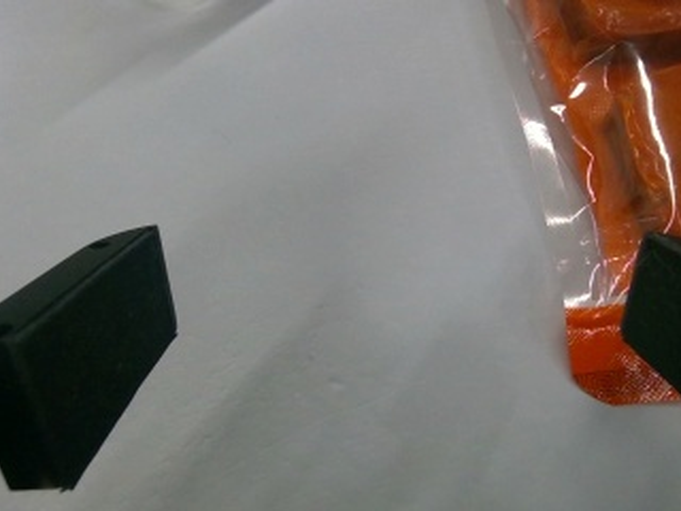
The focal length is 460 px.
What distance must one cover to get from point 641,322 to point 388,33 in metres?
0.153

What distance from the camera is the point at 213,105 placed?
6.75 inches

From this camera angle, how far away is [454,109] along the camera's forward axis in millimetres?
157

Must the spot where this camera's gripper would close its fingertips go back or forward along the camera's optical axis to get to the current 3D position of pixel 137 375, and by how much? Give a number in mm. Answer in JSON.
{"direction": "back", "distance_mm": 38}

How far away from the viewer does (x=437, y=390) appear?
0.114m

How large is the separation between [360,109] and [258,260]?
0.066m

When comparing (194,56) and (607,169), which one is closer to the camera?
(607,169)

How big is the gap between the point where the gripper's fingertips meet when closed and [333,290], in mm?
26

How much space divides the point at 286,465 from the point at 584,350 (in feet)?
0.258

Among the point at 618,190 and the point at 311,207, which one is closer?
the point at 618,190

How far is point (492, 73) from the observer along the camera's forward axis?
0.163m

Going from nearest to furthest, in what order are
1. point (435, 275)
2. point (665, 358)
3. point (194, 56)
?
point (665, 358) → point (435, 275) → point (194, 56)

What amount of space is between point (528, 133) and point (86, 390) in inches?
5.57

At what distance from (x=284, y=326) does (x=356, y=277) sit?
2.4cm

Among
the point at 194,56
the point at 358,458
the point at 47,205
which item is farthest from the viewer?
the point at 194,56

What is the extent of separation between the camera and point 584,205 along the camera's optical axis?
131 mm

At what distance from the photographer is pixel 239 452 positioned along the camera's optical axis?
11.2 centimetres

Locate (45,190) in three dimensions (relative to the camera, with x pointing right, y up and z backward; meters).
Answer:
(-0.100, 0.022, -0.160)

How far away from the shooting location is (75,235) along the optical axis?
0.491 ft

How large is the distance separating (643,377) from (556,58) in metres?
0.104

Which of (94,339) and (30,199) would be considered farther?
(30,199)

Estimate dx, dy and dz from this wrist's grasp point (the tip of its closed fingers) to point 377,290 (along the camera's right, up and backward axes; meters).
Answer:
(-0.006, -0.003, -0.017)

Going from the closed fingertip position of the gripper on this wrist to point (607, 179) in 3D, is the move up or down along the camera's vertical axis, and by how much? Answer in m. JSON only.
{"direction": "up", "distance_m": 0.028}

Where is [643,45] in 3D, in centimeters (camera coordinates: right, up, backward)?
(9.1, 6.3, -13.3)

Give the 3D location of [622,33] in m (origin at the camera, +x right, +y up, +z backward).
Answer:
(0.087, 0.069, -0.137)

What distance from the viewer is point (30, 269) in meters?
0.145

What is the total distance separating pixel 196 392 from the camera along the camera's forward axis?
12.1 centimetres
